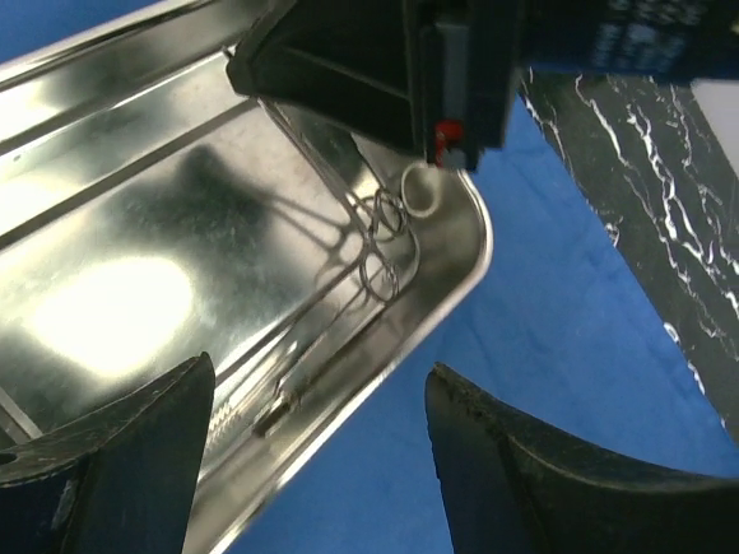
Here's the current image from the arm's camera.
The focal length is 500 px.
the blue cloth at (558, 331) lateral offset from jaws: right 14.9cm
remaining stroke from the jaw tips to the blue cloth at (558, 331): 10.9cm
